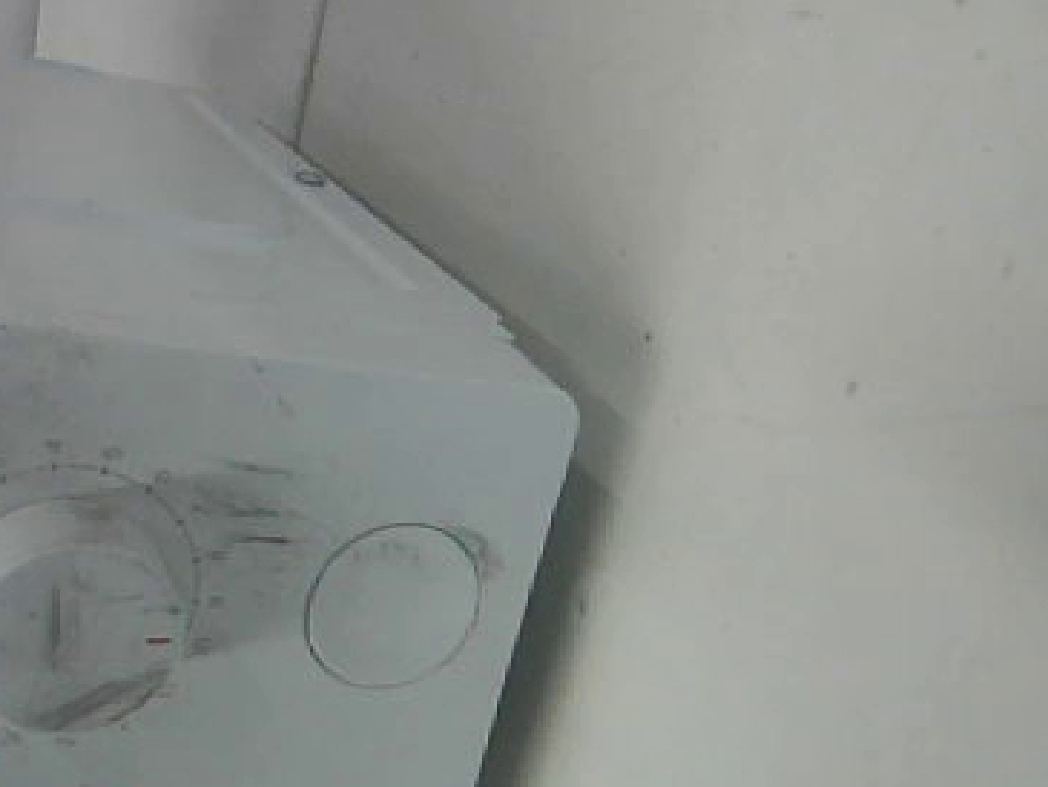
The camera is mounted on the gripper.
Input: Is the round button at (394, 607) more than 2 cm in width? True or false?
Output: True
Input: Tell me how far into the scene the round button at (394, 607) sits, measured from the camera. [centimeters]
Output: 27.1 cm or so.
